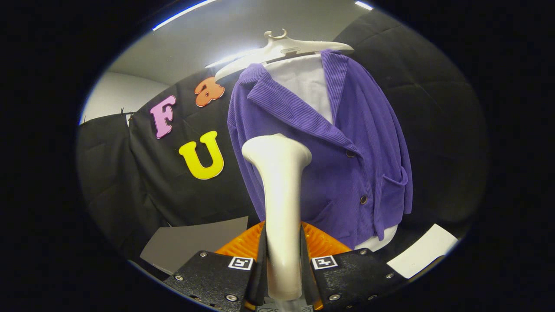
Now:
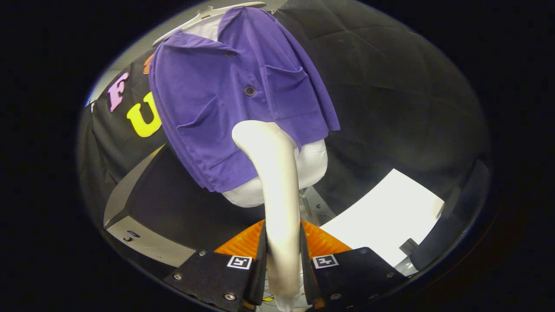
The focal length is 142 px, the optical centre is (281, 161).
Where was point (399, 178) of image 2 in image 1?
[436, 233]
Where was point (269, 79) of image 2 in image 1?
[384, 187]
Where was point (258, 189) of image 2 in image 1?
hidden
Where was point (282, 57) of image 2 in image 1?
[396, 161]
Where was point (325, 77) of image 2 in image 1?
hidden
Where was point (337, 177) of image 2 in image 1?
hidden
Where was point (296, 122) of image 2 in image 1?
[388, 217]
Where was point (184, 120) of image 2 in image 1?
hidden
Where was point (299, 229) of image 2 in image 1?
on the gripper
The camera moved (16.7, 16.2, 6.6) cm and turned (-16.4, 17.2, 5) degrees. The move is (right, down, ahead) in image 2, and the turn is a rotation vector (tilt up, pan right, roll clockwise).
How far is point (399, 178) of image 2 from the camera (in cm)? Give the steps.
In image 1: (436, 233)
Lens distortion: too large to triangulate
Estimated depth ≈ 51.4 cm
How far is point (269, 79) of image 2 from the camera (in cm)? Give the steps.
In image 1: (384, 187)
Lens distortion: too large to triangulate
Estimated depth ≈ 24.3 cm
